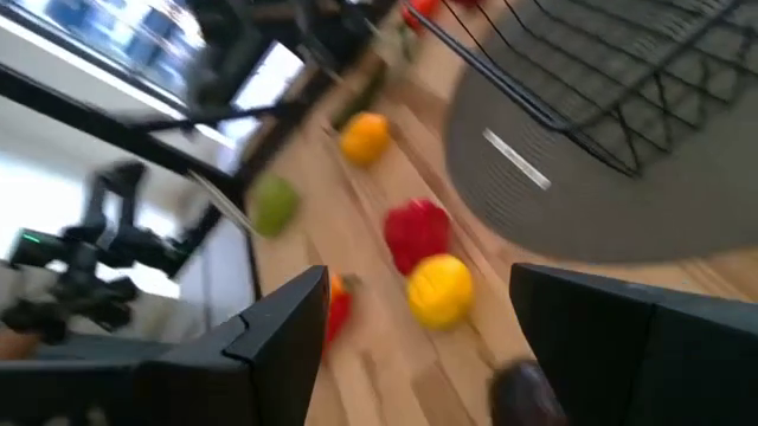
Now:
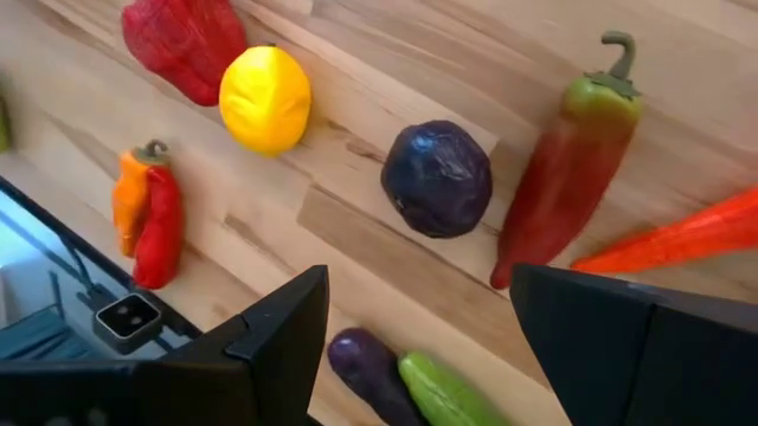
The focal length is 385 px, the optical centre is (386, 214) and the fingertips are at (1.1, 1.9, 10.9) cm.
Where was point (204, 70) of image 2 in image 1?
[413, 254]
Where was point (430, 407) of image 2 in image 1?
out of view
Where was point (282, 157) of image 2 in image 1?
[427, 332]
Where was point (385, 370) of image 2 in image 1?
out of view
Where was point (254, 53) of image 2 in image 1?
[447, 259]
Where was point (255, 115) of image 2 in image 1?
[429, 295]
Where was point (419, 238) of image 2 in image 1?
out of view
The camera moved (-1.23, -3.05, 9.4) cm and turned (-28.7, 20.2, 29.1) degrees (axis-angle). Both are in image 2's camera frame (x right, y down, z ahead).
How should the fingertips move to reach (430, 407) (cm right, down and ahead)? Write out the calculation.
Same point in image 1: out of view, so can't triangulate
Estimated depth ≈ 26.8 cm
Right of the camera ≈ 3.1 cm
Down from the camera ≈ 13.6 cm
Offset = (right, down, depth) − fingertips = (3.1, 13.6, 26.8) − (1.1, 1.9, 10.9) = (2.0, 11.7, 15.9) cm
Between the fingers? no
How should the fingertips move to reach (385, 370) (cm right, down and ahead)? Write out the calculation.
Same point in image 1: out of view, so can't triangulate
Estimated depth ≈ 28.4 cm
Right of the camera = (x − centre x) × depth / focal length = (385 − 386) × 28.4 / 385 = -0.1 cm
Down from the camera = (y − centre y) × depth / focal length = (370 − 214) × 28.4 / 385 = 11.5 cm
Offset = (right, down, depth) − fingertips = (-0.1, 11.5, 28.4) − (1.1, 1.9, 10.9) = (-1.2, 9.6, 17.5) cm
Between the fingers? no
